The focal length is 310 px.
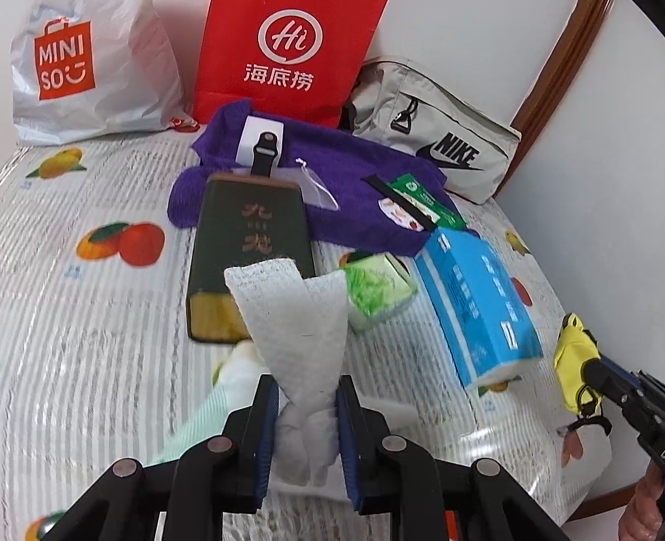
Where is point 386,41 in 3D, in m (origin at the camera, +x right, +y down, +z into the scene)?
(0.110, -0.428, 0.460)

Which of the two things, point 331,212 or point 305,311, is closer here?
point 305,311

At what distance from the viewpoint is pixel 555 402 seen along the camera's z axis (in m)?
0.295

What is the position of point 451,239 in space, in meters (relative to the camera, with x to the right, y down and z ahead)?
(0.121, -0.033, 0.303)

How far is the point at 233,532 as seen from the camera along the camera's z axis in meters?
0.124

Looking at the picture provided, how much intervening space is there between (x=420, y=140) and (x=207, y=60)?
33.8 cm

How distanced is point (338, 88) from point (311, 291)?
404 millimetres

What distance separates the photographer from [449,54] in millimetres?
495

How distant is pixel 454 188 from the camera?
1.738ft

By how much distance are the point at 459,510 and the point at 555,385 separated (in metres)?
0.379

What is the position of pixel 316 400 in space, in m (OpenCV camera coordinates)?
(-0.005, 0.047, 0.107)

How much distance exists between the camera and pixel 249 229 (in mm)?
197

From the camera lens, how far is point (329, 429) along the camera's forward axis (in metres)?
0.107

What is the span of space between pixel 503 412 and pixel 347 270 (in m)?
0.211

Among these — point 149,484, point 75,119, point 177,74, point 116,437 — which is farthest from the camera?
point 177,74

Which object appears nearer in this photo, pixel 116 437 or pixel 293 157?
pixel 116 437

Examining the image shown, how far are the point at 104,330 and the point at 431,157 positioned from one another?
50.1cm

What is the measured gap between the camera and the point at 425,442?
0.208m

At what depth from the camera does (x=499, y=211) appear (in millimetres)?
607

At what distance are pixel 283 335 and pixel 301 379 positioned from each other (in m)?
0.017

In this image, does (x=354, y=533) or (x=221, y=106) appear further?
(x=221, y=106)

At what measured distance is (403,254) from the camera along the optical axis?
0.342 meters

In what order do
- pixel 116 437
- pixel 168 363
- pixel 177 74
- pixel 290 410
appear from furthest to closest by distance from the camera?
pixel 177 74
pixel 168 363
pixel 116 437
pixel 290 410
